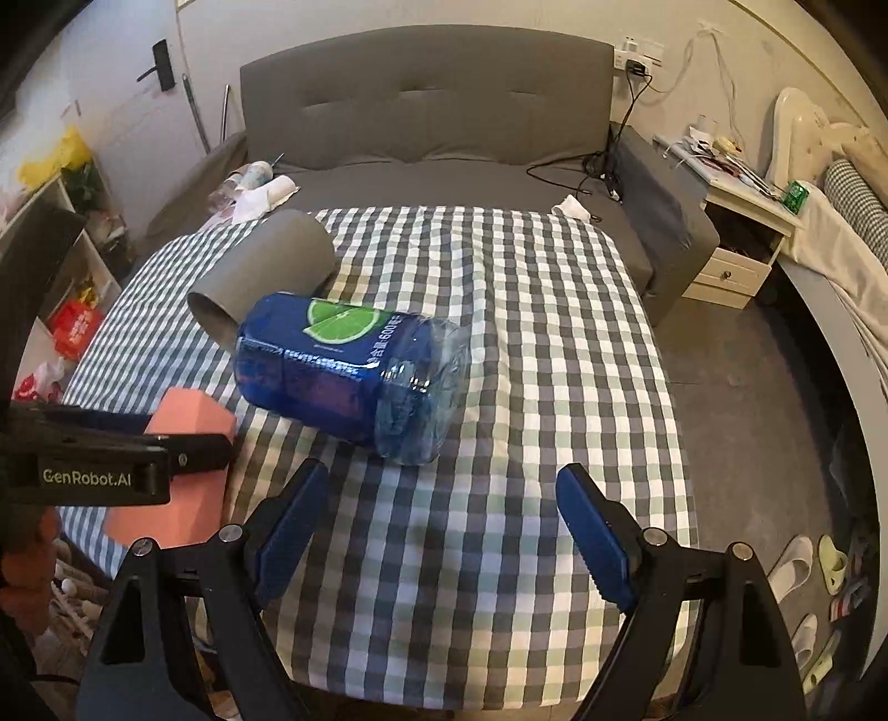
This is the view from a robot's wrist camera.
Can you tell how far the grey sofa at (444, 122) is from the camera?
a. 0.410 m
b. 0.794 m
b
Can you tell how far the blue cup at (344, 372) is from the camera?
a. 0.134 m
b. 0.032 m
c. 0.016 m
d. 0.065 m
a
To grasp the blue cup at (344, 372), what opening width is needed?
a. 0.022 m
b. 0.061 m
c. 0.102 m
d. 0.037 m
b
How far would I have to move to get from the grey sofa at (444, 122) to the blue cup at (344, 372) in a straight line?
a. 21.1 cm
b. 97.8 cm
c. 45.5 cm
b
